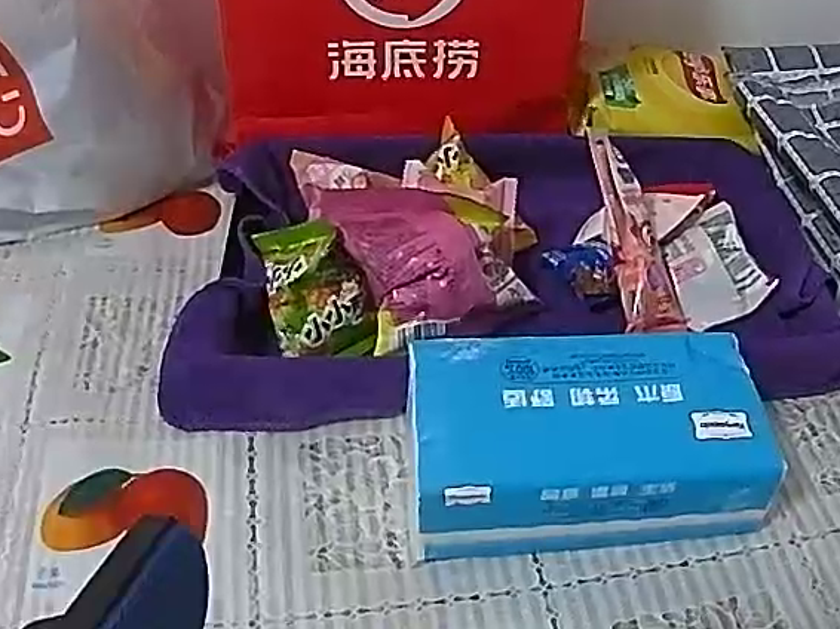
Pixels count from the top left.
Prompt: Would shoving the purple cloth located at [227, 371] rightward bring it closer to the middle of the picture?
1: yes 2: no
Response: 1

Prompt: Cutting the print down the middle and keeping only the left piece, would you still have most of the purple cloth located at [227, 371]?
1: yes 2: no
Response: 1

